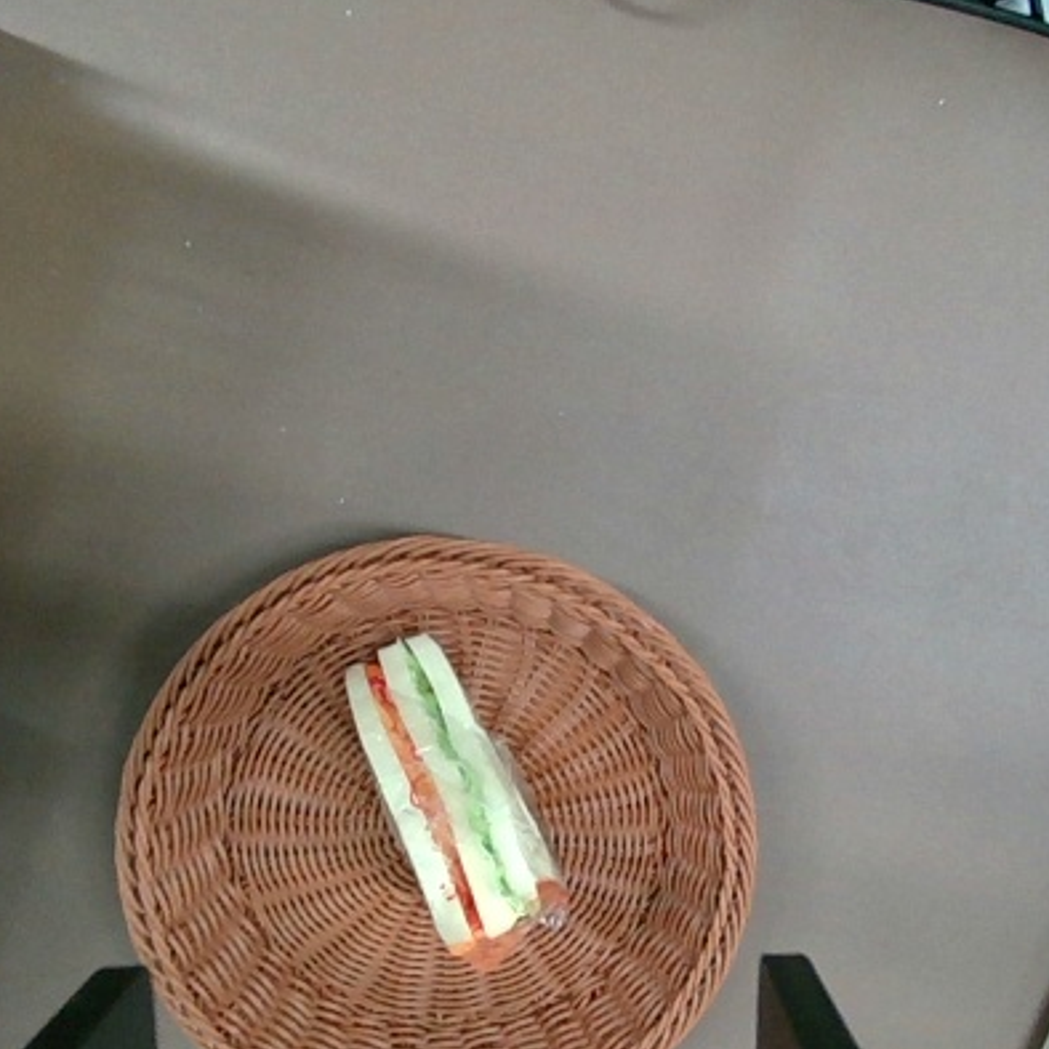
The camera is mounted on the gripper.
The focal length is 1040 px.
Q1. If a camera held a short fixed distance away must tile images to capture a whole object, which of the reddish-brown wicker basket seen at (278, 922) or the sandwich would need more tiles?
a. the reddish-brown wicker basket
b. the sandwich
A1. a.

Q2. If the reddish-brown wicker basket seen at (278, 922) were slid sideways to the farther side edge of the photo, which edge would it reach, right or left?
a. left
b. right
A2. b.

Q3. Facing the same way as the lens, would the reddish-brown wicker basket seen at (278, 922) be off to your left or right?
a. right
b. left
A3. b.

